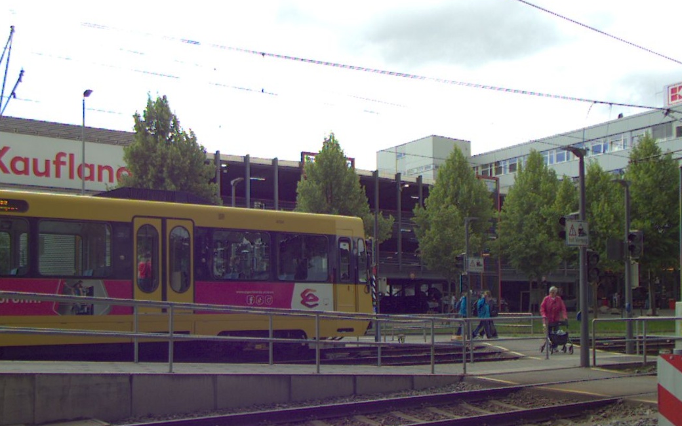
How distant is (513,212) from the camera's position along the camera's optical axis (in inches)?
1981

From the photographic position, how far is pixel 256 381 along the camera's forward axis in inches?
346

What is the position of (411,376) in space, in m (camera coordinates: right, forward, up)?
(1.14, 10.64, -2.58)

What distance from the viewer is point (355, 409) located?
8.31m

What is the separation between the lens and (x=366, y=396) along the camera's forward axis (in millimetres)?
9615

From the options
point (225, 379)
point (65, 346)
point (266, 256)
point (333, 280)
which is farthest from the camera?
point (333, 280)

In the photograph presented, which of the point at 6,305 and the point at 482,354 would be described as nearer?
the point at 6,305

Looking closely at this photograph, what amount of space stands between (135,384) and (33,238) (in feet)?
19.4

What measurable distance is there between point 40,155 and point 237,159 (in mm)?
13716

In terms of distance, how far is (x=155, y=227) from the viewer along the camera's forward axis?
45.1 feet

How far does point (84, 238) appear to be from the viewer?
1525 cm

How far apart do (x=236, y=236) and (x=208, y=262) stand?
3192 mm

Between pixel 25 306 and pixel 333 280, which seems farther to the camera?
pixel 333 280

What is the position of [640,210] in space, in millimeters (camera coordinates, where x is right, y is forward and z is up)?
(21040, 50144, -60)

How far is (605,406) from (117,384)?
634 cm

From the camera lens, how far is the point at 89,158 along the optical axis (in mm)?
38668

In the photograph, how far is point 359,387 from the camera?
990 cm

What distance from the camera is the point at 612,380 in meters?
10.9

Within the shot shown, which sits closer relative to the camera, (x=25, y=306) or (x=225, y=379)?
(x=225, y=379)

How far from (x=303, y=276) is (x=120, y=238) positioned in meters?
4.71

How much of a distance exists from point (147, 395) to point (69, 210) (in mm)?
6241

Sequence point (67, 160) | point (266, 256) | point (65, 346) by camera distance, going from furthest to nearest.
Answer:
point (67, 160)
point (266, 256)
point (65, 346)

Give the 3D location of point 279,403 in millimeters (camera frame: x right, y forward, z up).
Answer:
(-844, 8750, -2533)
